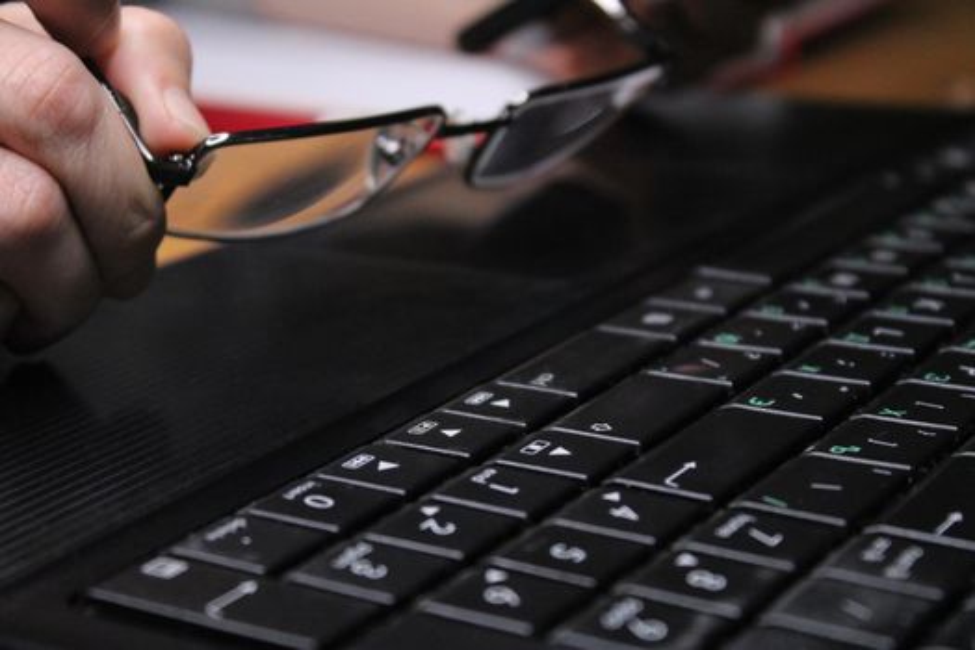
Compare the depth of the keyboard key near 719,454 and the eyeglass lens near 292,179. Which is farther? The eyeglass lens, it's more distant.
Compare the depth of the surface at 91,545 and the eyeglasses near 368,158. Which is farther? The eyeglasses near 368,158, it's more distant.
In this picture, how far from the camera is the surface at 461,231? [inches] About 21 inches.
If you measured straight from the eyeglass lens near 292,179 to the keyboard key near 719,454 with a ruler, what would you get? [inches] 4 inches or so.
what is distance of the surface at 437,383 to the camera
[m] 0.41 metres.
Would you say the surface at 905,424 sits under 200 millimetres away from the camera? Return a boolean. false
